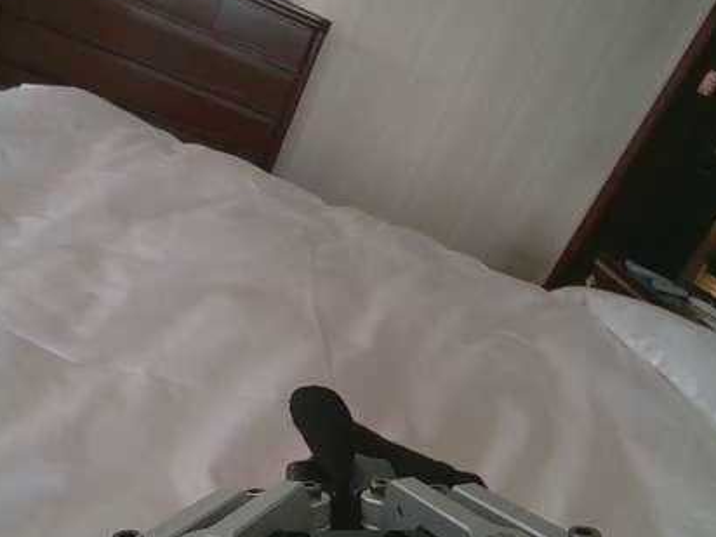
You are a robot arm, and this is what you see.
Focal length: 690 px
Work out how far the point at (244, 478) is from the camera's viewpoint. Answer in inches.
~17.4 inches

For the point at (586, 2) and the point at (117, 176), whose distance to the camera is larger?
the point at (586, 2)

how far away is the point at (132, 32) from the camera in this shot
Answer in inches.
~96.7 inches

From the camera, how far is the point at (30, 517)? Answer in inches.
~13.3 inches

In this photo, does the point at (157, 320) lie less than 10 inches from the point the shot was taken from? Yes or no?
no

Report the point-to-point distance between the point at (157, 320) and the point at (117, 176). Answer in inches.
~13.4 inches

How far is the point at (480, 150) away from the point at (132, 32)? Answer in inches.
~64.8 inches

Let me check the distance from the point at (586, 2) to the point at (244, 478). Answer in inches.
~124.3 inches

